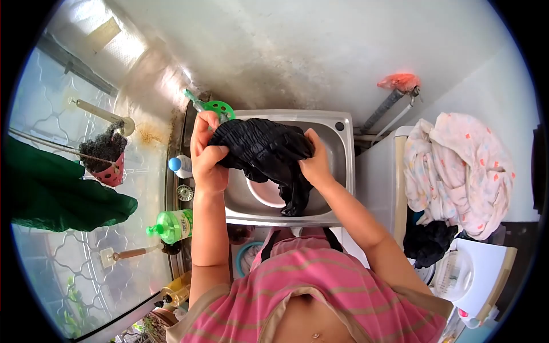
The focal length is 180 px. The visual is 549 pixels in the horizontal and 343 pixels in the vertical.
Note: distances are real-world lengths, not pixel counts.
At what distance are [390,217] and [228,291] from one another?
55.4cm

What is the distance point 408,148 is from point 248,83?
0.694 m

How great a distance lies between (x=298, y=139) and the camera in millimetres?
250

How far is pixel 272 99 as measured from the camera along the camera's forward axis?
2.876ft

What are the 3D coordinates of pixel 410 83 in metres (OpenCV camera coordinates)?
(0.553, -0.354, 0.499)

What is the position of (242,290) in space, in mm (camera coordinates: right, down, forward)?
(-60, 217, 257)

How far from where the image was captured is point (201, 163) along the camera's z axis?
209 mm

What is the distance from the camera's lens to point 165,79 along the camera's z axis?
0.492m

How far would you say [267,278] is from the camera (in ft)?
0.897

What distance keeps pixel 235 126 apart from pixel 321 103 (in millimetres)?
808

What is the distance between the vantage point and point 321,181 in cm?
33.6

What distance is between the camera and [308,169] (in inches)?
13.13

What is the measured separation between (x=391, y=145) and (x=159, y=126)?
0.886 m

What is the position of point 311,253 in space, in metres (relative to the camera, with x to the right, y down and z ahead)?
(0.071, 0.163, 0.312)

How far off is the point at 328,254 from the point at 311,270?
0.058 m

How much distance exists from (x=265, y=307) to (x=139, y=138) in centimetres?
61.6

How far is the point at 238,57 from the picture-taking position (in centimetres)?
54.9

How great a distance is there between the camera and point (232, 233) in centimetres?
121.7
